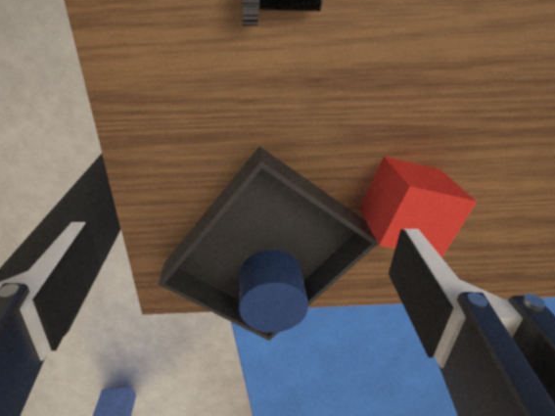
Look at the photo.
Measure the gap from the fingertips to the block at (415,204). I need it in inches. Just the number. 6.9
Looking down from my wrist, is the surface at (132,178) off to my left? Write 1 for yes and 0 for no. 1
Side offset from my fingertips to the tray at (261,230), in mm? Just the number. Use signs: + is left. -13
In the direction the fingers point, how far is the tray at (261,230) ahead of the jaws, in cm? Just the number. 16.2
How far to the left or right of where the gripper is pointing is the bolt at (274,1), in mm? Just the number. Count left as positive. -17
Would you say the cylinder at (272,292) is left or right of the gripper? right
